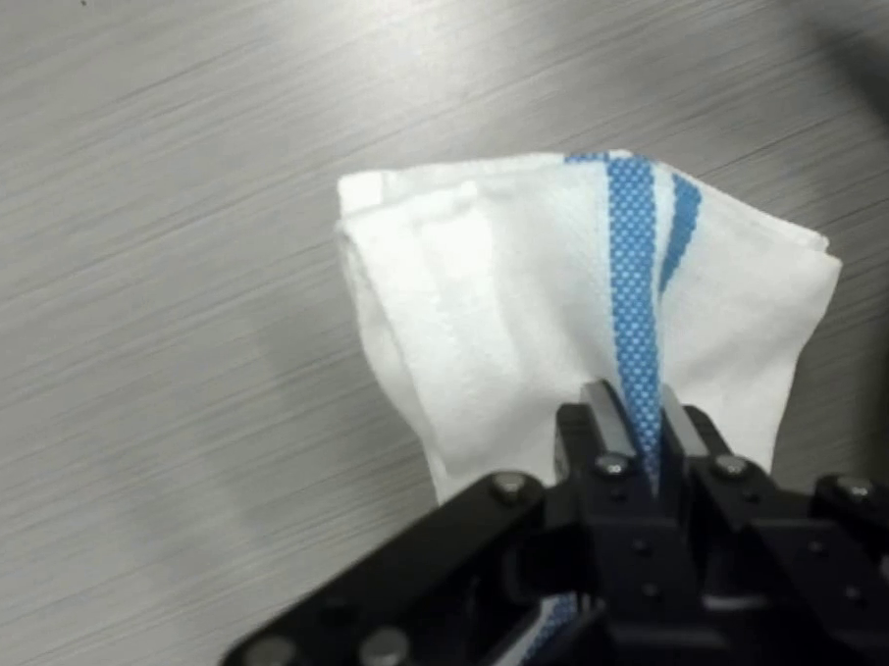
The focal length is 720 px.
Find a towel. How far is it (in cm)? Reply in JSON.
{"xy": [555, 271], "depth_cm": 16.0}
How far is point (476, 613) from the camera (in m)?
0.112
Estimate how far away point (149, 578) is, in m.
0.267
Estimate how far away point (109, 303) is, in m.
0.255
